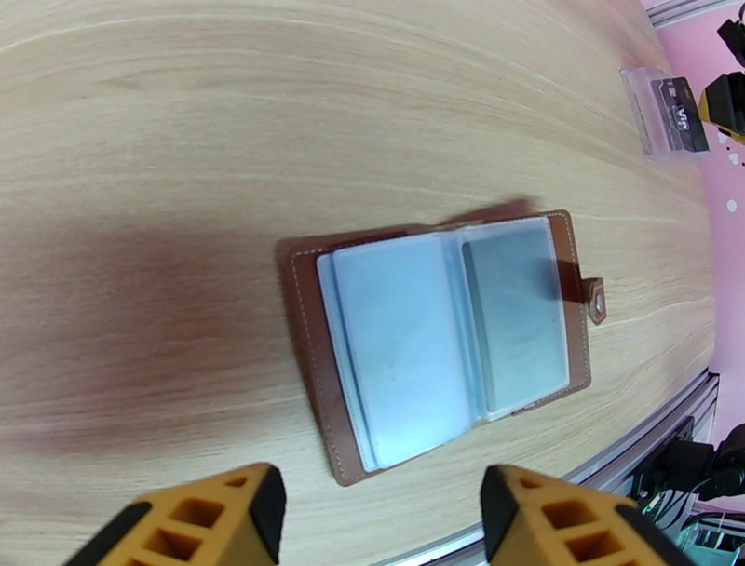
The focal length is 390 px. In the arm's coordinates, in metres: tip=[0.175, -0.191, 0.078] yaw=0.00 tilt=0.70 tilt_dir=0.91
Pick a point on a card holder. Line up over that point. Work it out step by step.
Card holder: pixel (436, 316)
Going straight down, the gripper lands at: (301, 415)
Offset right in the picture ≈ 0.058 m
Offset up in the picture ≈ 0.041 m
Picture right, in the arm's axes = (cos(yaw), sin(yaw)) = (cos(0.00), sin(0.00)) = (1.000, 0.000)
Picture up, in the arm's axes = (-sin(yaw), cos(yaw)) = (0.000, 1.000)
Move = offset right · picture right + offset up · picture up = 0.058 · (1.000, 0.000) + 0.041 · (0.000, 1.000) = (0.058, 0.041) m
Target = tip + move = (0.175, -0.191) + (0.058, 0.041) = (0.233, -0.150) m
Distance to move = √(0.058² + 0.041²) = 0.071 m
Lined up before moving (within 0.02 m)? 0.071 ≥ 0.02, so no
